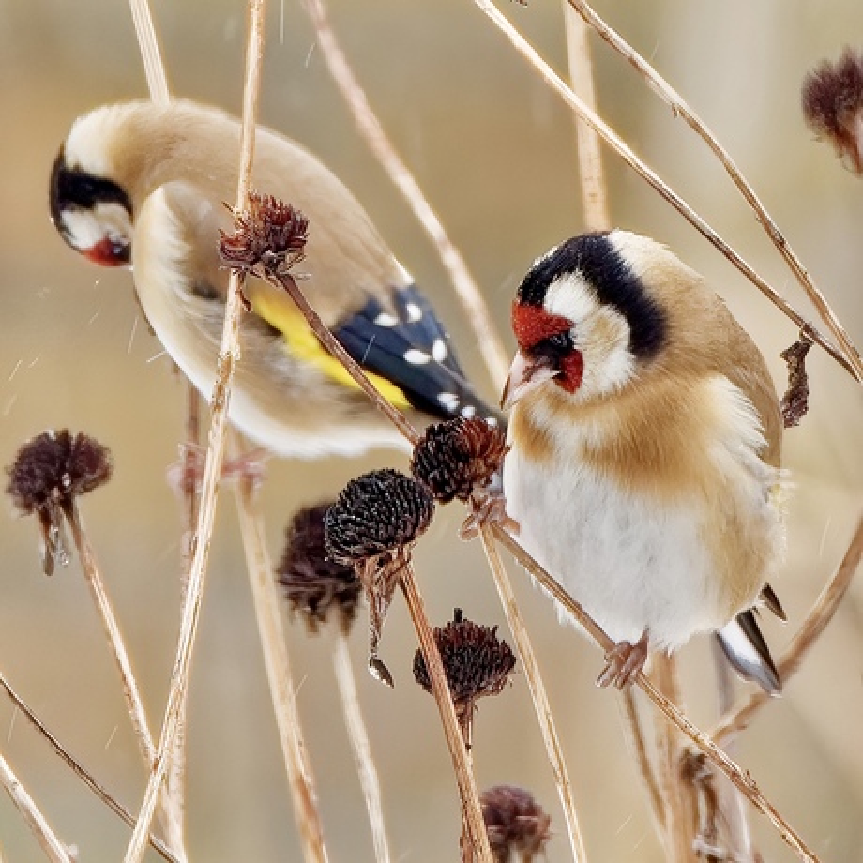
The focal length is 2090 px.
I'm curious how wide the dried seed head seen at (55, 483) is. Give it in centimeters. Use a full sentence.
A gripper closing on the dried seed head seen at (55, 483) needs an opening of about 1.9 cm.

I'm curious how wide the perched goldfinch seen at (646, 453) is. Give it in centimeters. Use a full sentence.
A gripper closing on the perched goldfinch seen at (646, 453) needs an opening of about 6.4 cm.

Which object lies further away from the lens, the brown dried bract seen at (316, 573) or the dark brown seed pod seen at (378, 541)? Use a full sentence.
From the camera's viewpoint, the farther of the brown dried bract seen at (316, 573) and the dark brown seed pod seen at (378, 541) is the brown dried bract.

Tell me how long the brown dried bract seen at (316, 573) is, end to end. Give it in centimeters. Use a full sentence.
The estimate for the length of the brown dried bract seen at (316, 573) is 2.9 cm.

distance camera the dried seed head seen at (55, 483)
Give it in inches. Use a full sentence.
The dried seed head seen at (55, 483) has a depth from the camera of 18.2 in.

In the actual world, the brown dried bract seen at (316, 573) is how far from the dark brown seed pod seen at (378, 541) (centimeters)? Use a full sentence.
The actual distance between the brown dried bract seen at (316, 573) and the dark brown seed pod seen at (378, 541) is close to 9.7 cm.

